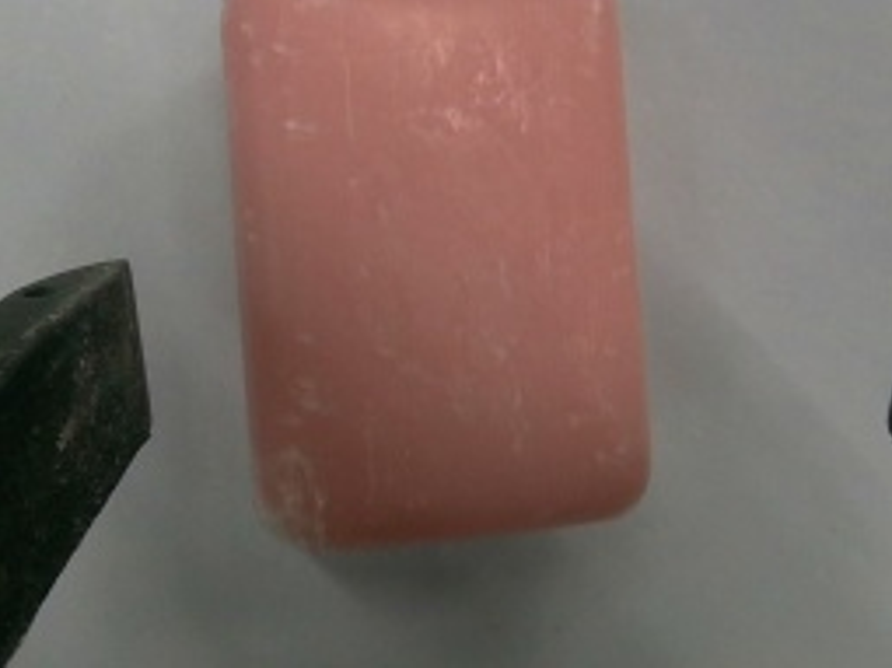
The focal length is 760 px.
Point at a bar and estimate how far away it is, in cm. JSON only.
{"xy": [435, 239], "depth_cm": 9.3}
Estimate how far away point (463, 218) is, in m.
0.09
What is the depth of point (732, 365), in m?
0.13
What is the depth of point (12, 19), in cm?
11.8
